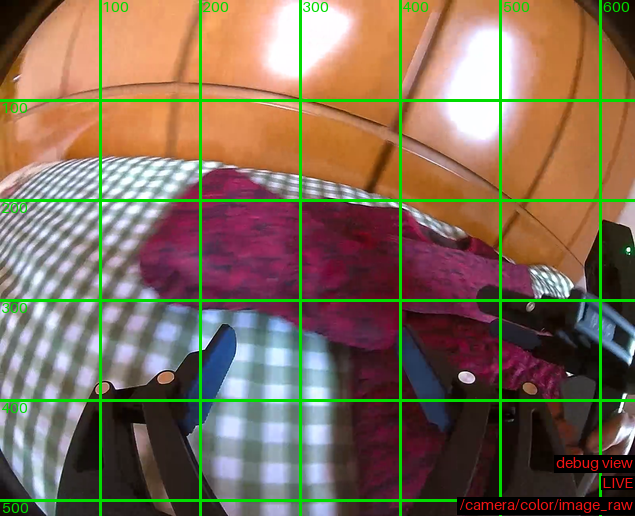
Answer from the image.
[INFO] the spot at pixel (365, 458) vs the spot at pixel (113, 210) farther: the spot at pixel (113, 210)
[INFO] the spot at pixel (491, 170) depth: 383 millimeters
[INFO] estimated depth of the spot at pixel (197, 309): 183 millimeters
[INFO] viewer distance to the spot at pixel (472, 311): 233 millimeters
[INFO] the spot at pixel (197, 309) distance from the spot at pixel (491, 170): 552 millimeters
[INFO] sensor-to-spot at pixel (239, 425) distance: 129 millimeters
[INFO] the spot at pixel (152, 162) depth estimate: 335 millimeters
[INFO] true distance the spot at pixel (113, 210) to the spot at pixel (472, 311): 456 millimeters
